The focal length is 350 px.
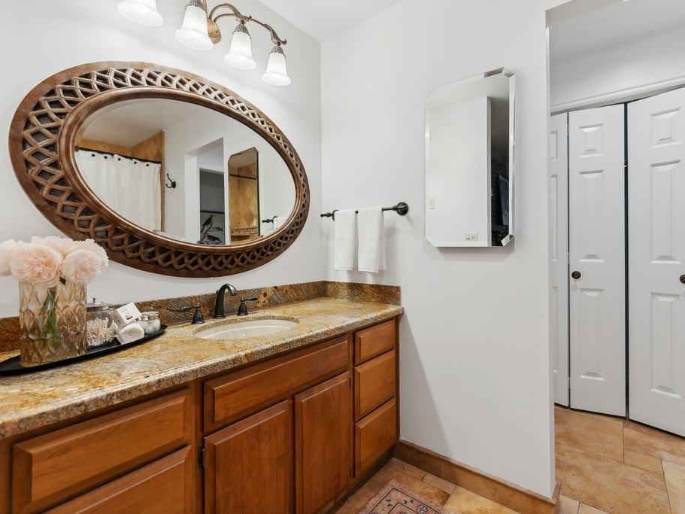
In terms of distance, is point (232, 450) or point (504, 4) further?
point (504, 4)

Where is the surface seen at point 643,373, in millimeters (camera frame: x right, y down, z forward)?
(1919, 743, 2147)

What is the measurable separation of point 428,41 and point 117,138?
1.56 metres

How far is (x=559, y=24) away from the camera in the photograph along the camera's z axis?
6.95 ft

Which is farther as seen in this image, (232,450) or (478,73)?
(478,73)

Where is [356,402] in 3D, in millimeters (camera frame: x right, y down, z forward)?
(64, 666, 1592)

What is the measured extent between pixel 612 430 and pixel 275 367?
223cm

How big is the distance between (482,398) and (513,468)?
1.04 ft

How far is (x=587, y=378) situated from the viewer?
234 cm

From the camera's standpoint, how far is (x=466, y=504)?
1584mm

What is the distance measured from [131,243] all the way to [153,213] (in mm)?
153

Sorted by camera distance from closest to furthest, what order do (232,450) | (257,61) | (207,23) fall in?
1. (232,450)
2. (207,23)
3. (257,61)

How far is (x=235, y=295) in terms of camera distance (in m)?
1.66

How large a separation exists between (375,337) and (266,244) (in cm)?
77

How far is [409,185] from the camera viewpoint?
1.89 meters

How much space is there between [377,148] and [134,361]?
1.59m

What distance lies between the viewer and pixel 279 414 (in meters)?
1.24

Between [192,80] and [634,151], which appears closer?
[192,80]

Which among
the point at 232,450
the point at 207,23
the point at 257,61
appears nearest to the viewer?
the point at 232,450

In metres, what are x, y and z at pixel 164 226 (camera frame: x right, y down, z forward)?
(-0.75, -0.13, 1.50)

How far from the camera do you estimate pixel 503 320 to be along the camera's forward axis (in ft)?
5.22

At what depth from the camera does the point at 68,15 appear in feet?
4.23

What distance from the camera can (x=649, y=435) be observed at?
6.72 feet
